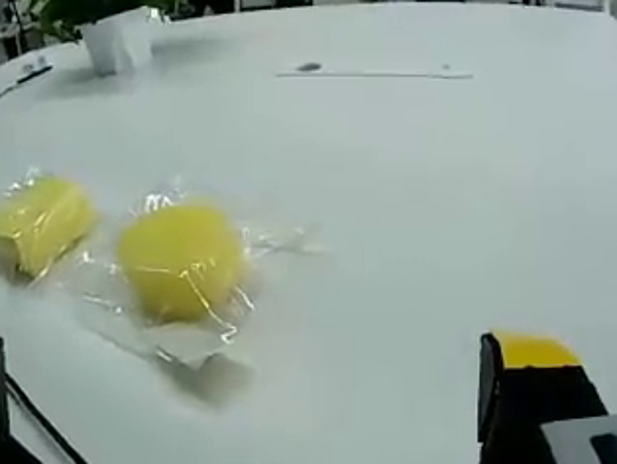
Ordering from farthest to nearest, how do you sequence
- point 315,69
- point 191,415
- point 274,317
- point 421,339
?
point 315,69 → point 274,317 → point 421,339 → point 191,415

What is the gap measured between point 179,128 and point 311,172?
0.211 m

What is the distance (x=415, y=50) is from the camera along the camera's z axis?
0.623 meters

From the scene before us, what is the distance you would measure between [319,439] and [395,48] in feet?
2.052

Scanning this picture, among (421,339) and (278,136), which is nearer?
(421,339)

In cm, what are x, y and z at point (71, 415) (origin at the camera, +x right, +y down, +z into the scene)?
(-12.9, 11.4, 19.5)

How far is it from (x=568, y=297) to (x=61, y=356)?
0.324m

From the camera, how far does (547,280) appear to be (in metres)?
0.239

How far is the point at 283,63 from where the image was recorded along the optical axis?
642 millimetres

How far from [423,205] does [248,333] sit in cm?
16.6

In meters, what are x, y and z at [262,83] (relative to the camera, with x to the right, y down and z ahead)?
(-0.065, -0.217, 0.578)

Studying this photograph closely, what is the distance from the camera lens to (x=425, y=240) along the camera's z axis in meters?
0.286

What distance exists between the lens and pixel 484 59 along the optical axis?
559 mm

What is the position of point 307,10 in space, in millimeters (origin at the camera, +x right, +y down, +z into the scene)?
(12, -590, 1003)

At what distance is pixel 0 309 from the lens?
259 millimetres

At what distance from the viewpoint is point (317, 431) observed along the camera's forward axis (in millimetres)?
189

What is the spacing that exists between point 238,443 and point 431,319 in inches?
4.96

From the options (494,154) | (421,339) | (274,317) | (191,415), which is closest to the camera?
(191,415)

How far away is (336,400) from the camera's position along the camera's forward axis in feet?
0.664

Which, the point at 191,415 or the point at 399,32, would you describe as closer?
the point at 191,415

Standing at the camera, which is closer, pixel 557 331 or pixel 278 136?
pixel 557 331

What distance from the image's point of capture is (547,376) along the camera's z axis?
0.079m

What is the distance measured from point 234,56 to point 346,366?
664 millimetres
